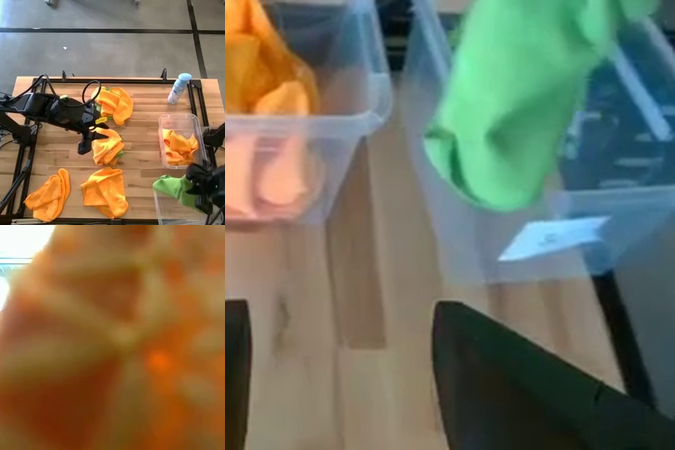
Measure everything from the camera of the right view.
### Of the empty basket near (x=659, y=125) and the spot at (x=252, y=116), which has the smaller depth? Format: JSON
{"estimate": "spot at (x=252, y=116)"}

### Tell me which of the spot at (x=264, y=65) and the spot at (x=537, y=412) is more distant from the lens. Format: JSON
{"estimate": "spot at (x=264, y=65)"}

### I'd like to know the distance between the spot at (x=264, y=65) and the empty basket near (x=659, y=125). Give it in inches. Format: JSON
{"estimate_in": 12.2}

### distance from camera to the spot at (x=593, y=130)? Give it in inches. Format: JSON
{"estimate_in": 24.1}

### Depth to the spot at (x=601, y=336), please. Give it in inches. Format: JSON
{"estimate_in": 22.5}

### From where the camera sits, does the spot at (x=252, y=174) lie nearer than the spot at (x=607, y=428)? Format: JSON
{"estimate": false}

